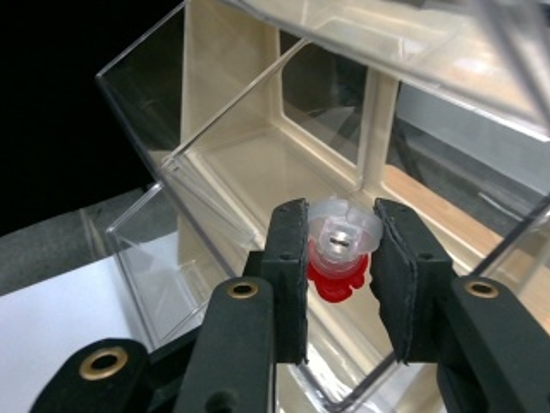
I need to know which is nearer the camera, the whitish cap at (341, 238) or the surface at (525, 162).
The whitish cap at (341, 238)
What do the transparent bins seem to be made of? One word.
Plastic
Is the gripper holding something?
Yes, a small clear and red object is held between its jaws.
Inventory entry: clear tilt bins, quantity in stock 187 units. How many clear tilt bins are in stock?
The inventory lists 187 units in stock.
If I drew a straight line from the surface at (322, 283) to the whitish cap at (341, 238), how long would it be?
12 mm
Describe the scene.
A dark gripper holds a small clear and red object between its two jaws. Behind it is a beige storage unit with transparent, tilted bins, some of them open. A white surface is visible on the left and a wood-toned surface on the right.
